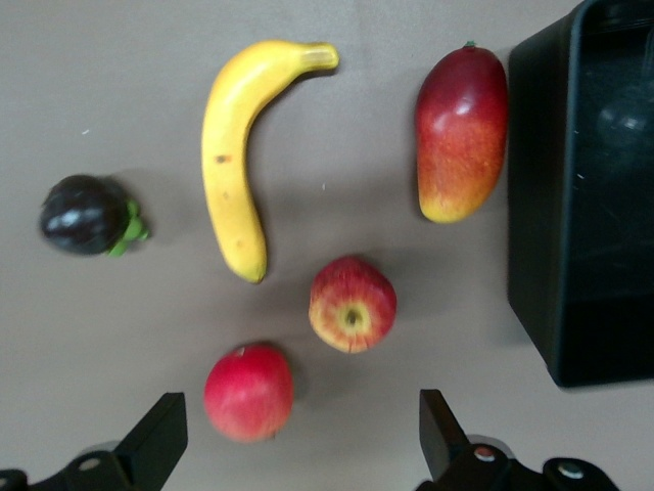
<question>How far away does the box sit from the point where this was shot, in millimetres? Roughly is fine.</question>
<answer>327</answer>
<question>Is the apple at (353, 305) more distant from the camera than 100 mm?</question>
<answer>yes</answer>
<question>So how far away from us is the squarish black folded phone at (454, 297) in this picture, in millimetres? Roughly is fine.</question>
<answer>can't see any squarish black folded phone</answer>
